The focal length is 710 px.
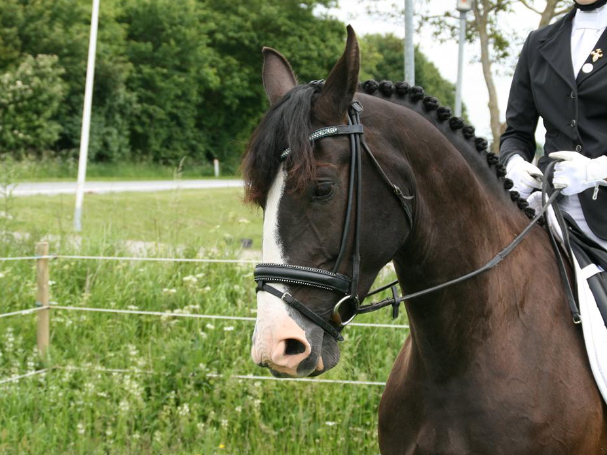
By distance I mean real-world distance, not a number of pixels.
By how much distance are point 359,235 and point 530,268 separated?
846mm

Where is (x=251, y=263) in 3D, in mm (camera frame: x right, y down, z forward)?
(-526, 363, 7152)

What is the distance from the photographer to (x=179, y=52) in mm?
41199

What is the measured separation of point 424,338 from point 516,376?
34cm

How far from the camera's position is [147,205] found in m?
14.8

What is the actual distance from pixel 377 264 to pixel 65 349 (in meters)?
4.98

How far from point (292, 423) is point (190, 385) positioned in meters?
0.88

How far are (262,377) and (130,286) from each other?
2.21m

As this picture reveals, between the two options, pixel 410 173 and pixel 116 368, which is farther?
pixel 116 368

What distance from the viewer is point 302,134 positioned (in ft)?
7.06

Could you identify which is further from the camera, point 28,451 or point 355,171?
point 28,451

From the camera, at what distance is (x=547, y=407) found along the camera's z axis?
2.46m

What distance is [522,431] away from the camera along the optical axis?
7.93 feet

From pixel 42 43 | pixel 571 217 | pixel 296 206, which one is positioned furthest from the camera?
pixel 42 43

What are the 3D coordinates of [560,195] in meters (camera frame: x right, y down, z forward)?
(1.10, -0.14, 3.01)

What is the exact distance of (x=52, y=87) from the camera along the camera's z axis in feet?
104

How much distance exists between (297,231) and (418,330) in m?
0.73

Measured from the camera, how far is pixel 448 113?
264cm

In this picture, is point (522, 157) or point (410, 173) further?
point (522, 157)

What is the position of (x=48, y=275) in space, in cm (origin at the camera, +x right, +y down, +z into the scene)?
(-245, 47, 689)

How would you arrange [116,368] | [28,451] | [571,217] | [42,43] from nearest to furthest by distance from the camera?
[571,217] < [28,451] < [116,368] < [42,43]

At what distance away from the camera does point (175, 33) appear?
40.6m

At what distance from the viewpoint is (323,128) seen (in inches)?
87.9
